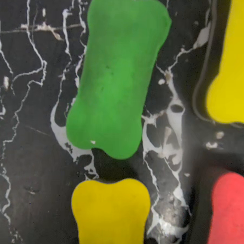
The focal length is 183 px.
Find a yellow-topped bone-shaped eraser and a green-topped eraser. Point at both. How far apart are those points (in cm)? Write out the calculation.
Yellow-topped bone-shaped eraser: pixel (110, 225), depth ≈ 8.5 cm
Green-topped eraser: pixel (114, 72), depth ≈ 8.6 cm
Gap across the image ≈ 6.7 cm
Depth gap = 8.6 − 8.5 = 0.1 cm
Distance = √(gap across the image² + depth gap²) = √(6.7² + 0.1²) = 6.7 cm
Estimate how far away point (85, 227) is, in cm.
8.6
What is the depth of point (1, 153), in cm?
11.1
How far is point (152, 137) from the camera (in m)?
0.109
